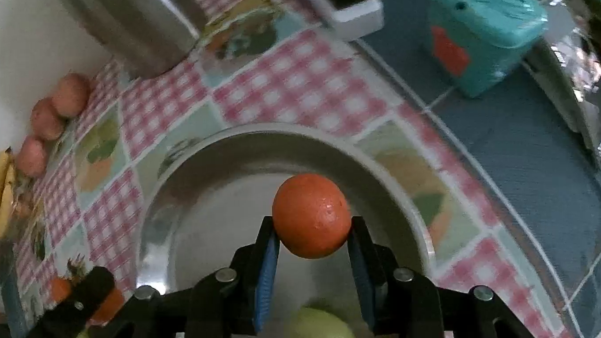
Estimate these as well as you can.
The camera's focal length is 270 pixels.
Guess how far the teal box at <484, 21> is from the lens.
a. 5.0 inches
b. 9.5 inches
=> a
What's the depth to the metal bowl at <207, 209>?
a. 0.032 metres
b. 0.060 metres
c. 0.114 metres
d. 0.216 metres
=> d
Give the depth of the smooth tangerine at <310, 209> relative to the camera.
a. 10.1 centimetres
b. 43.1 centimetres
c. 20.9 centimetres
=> a
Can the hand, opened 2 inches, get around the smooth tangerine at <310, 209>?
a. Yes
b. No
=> a
